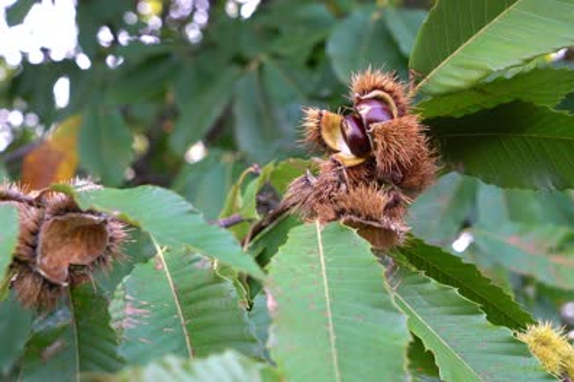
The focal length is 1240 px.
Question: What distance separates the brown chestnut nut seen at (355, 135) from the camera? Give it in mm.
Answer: 656 millimeters

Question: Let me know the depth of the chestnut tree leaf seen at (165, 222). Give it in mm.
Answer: 553 millimeters

